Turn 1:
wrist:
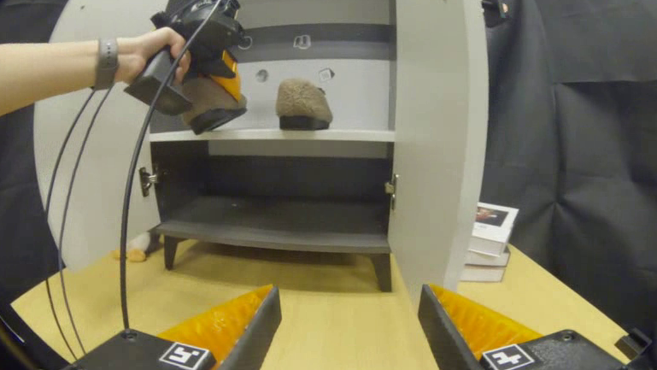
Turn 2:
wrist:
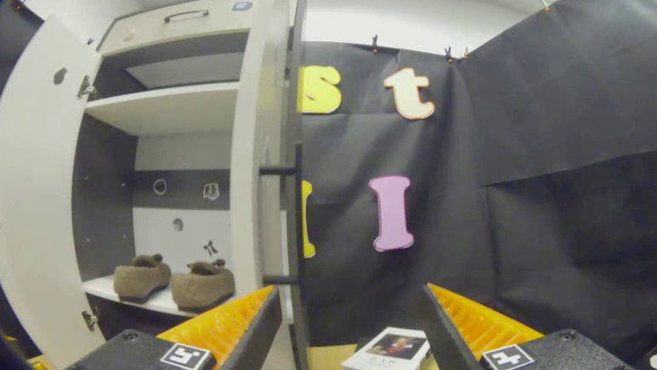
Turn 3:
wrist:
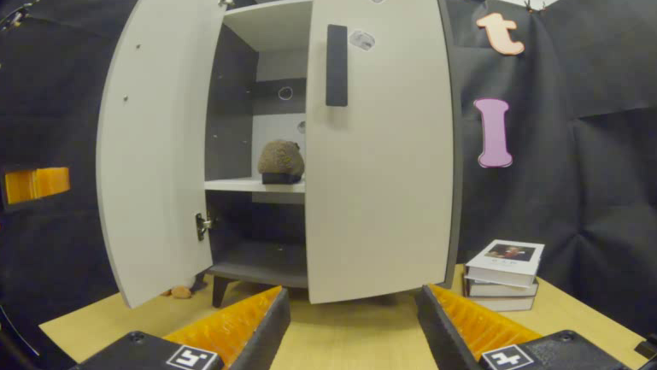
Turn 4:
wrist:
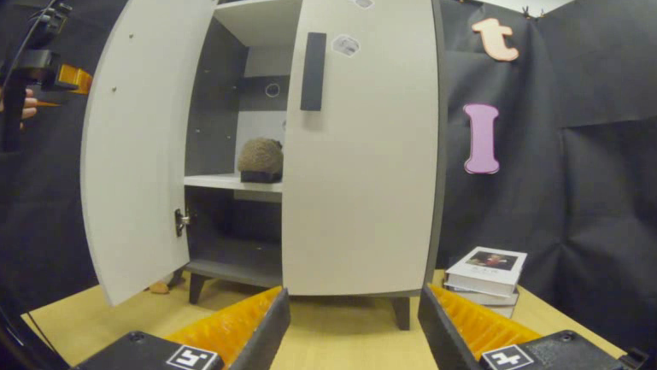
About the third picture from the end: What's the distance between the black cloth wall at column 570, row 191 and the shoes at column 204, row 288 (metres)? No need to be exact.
1.03
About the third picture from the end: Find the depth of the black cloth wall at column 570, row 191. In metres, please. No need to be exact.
0.63
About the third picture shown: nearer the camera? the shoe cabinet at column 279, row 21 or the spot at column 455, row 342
spot at column 455, row 342
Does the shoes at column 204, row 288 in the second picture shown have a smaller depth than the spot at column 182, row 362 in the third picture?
no
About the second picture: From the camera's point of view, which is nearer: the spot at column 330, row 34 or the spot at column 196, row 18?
spot at column 196, row 18
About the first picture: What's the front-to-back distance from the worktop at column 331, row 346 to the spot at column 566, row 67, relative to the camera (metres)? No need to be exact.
0.32
